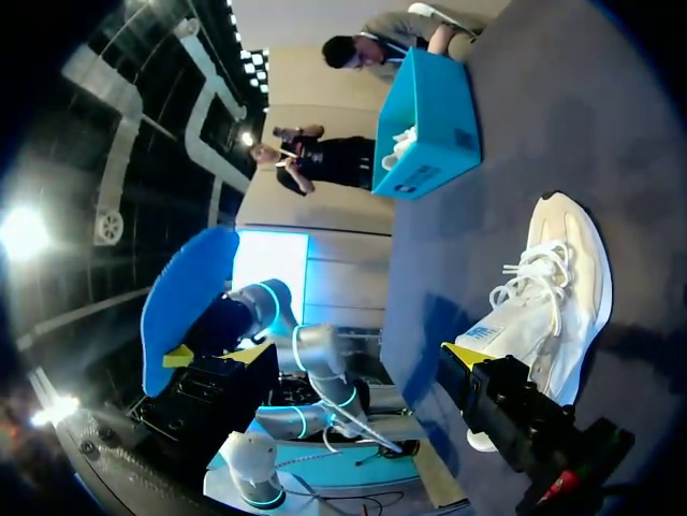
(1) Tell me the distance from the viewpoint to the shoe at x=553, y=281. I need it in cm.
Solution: about 14.5 cm
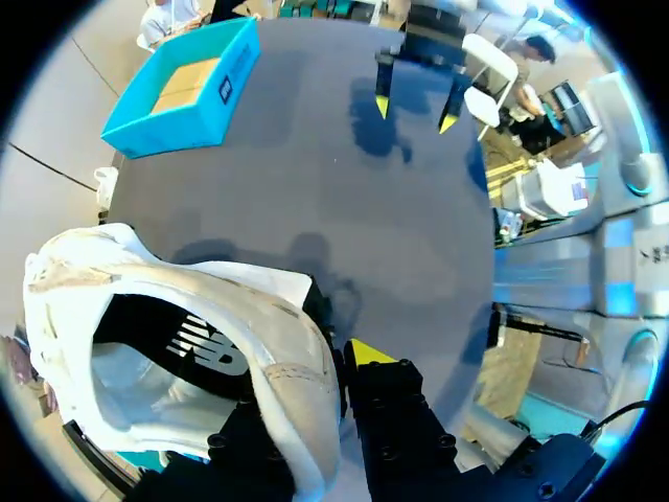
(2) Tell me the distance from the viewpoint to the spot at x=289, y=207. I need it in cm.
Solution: about 38.8 cm
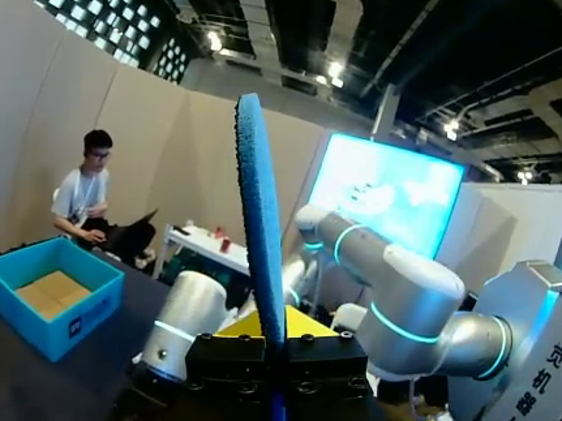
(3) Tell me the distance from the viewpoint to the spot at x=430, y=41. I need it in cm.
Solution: about 361.8 cm
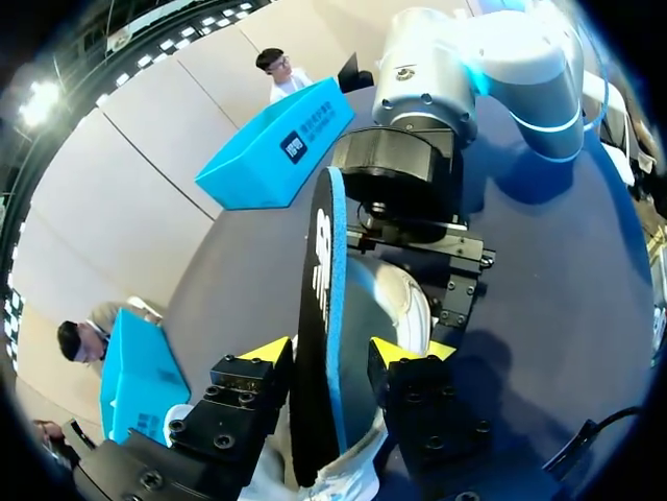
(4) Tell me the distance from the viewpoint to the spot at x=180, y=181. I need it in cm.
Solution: about 129.9 cm
